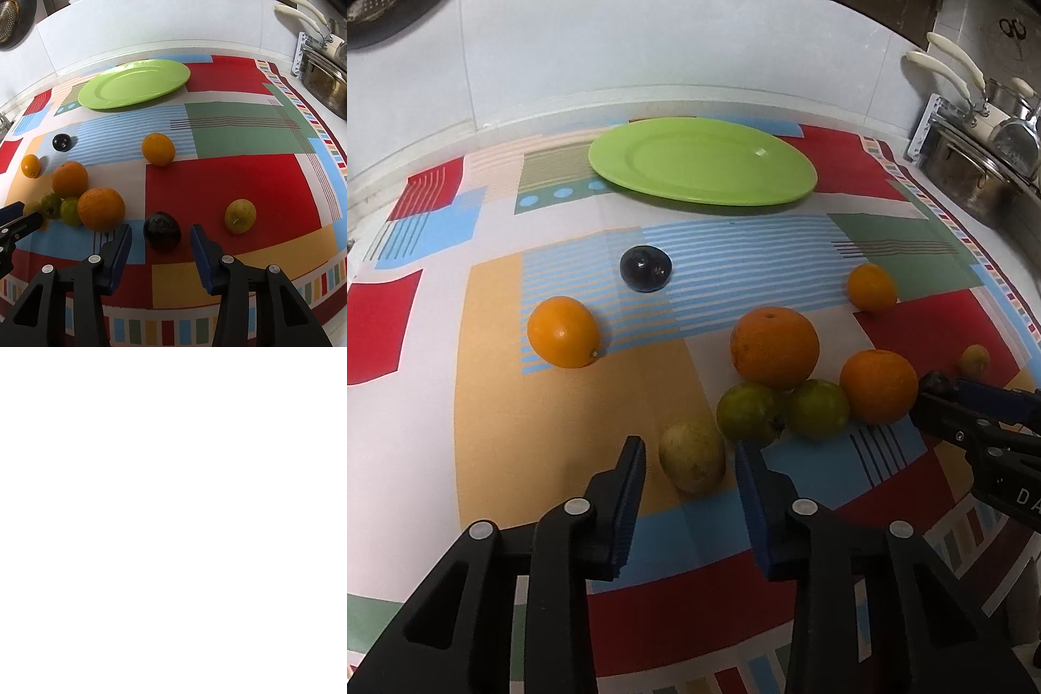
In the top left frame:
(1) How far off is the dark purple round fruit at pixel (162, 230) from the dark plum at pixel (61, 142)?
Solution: 180 mm
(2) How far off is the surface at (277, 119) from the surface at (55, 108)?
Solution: 439 mm
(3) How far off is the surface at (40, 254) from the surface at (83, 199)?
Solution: 94 mm
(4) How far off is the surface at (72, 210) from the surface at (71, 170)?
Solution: 39 mm
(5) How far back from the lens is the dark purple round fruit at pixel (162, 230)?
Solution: 110 mm
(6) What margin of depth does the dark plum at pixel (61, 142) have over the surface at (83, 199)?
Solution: 67 mm
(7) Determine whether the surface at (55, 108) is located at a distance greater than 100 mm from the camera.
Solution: yes
